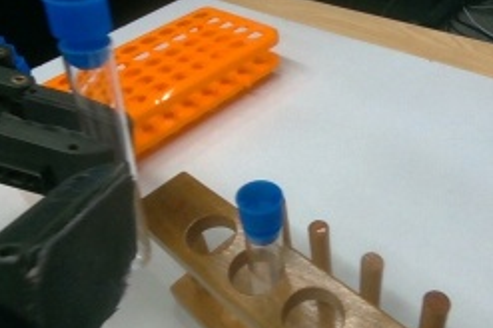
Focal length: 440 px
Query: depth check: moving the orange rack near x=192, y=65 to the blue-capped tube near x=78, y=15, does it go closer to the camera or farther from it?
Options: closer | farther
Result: closer
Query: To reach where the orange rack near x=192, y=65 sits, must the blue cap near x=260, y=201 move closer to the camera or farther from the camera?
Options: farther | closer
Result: farther
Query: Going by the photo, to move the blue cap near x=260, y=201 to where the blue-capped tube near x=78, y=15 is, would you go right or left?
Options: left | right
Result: left
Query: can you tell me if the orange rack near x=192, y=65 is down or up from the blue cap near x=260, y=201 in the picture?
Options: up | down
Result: up
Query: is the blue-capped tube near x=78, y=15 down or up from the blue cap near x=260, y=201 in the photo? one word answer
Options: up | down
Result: up
